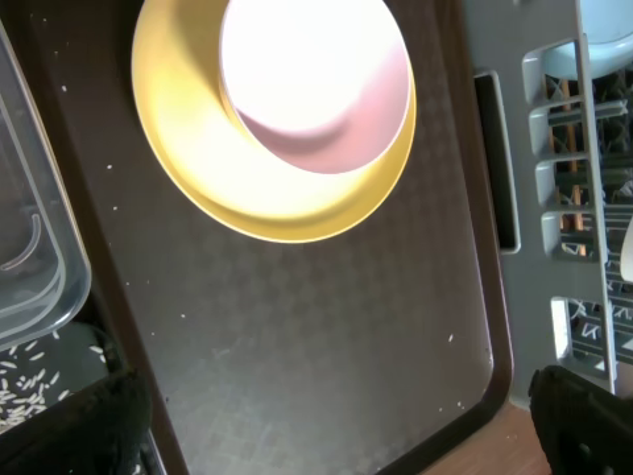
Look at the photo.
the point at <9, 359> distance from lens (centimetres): 23
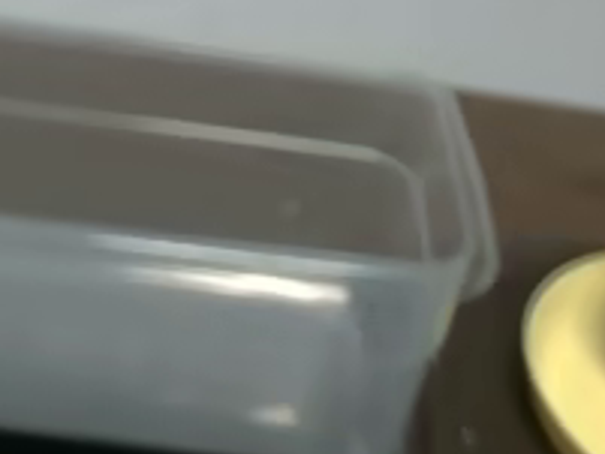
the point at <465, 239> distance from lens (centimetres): 27
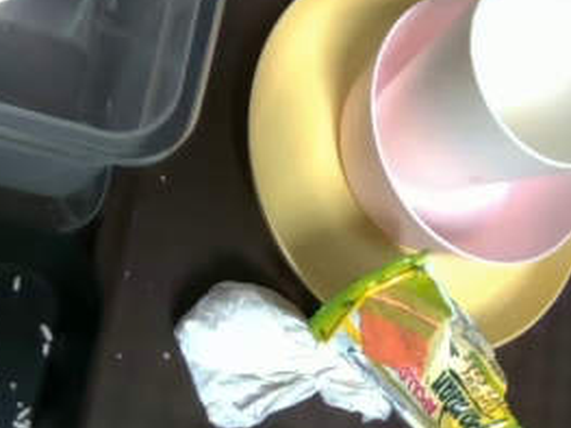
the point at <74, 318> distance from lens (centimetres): 26
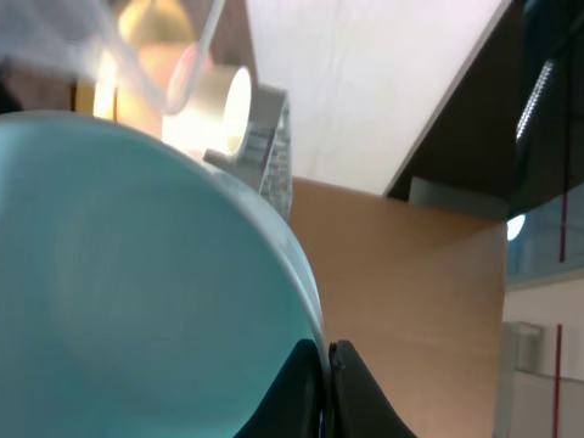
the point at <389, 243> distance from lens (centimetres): 118
